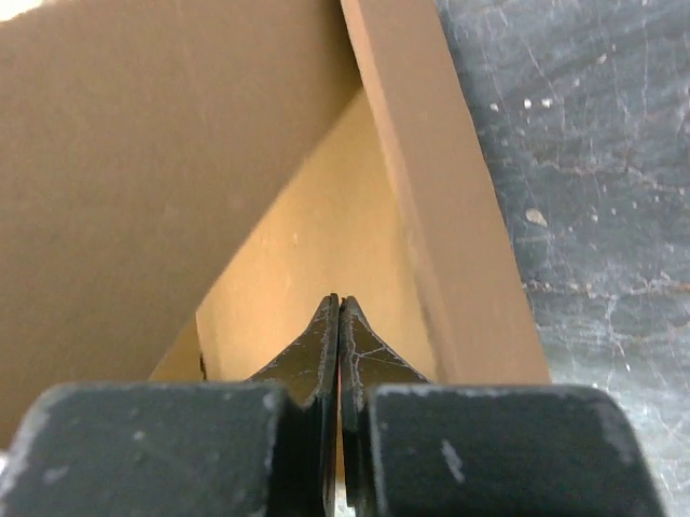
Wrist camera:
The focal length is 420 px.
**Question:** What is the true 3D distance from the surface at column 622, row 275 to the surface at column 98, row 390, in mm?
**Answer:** Estimated: 178 mm.

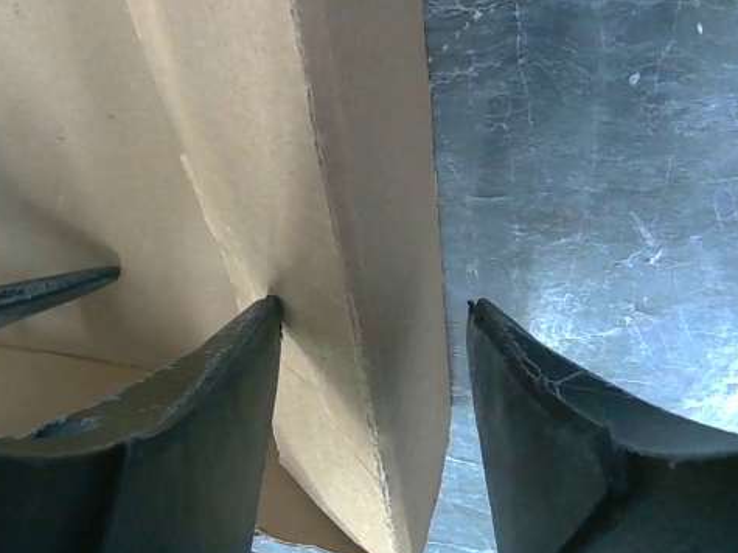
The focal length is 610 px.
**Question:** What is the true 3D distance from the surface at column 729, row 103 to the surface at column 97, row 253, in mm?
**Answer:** Estimated: 202 mm.

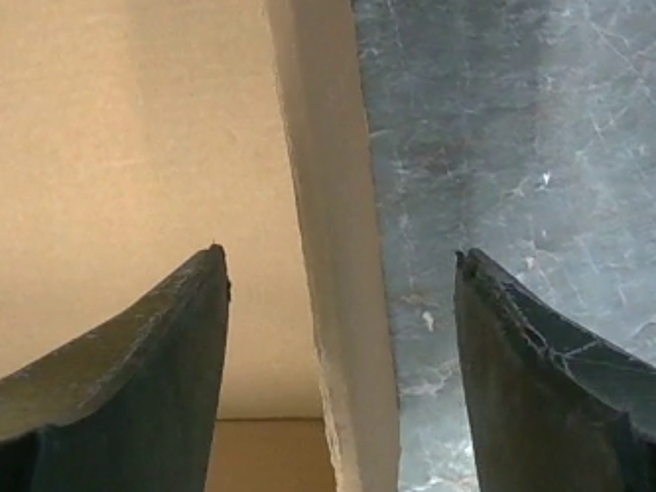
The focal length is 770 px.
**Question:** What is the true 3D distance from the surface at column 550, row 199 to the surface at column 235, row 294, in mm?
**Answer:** Estimated: 90 mm.

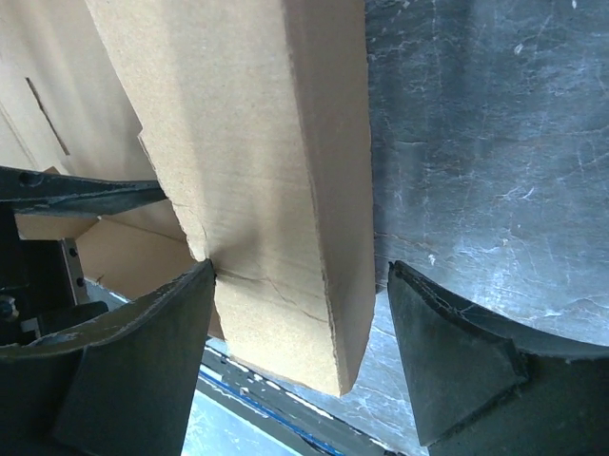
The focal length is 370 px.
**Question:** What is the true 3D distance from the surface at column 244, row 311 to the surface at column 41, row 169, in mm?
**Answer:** Estimated: 291 mm.

